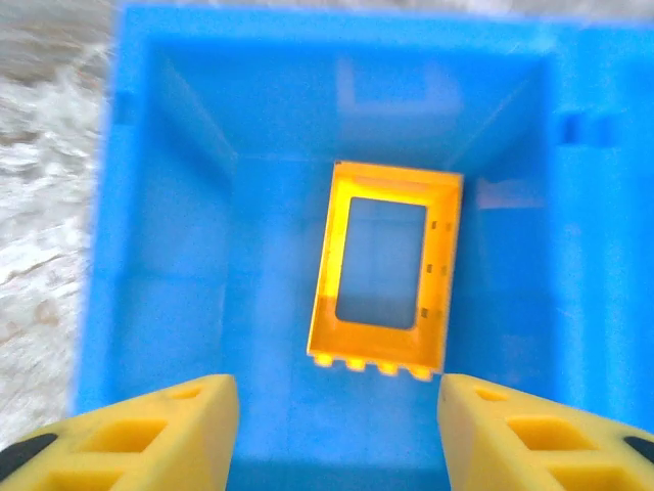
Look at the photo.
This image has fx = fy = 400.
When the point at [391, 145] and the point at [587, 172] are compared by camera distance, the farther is the point at [391, 145].
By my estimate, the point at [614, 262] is 11.7 centimetres from the camera.
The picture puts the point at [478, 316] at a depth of 17.9 centimetres.
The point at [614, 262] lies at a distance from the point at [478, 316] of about 6.9 centimetres.
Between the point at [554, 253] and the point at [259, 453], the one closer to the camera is the point at [554, 253].
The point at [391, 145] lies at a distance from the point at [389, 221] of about 4.6 centimetres.
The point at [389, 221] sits 22.7 centimetres from the camera.
